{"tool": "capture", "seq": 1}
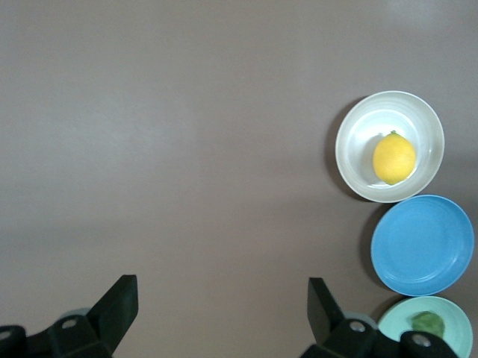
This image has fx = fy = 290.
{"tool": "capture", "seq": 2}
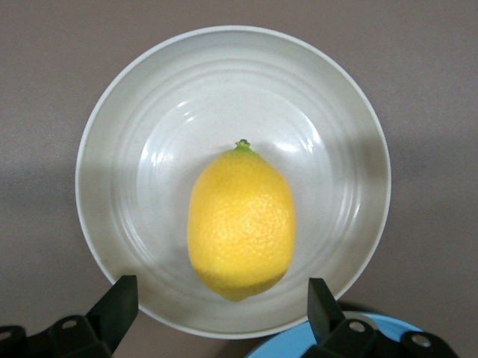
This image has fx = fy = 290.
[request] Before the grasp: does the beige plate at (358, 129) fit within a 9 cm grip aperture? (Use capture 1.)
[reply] no
